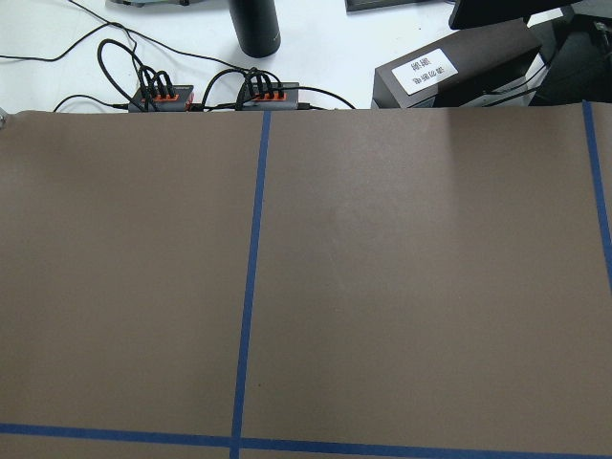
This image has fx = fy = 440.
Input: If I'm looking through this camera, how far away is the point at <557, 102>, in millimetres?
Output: approx. 623 mm
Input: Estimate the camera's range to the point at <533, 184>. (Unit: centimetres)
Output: approx. 52.0 cm
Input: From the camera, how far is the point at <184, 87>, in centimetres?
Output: approx. 71.3 cm
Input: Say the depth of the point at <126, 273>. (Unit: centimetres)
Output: approx. 52.8 cm
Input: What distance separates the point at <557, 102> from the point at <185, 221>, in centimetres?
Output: approx. 53.9 cm
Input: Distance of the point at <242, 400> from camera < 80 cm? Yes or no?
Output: yes
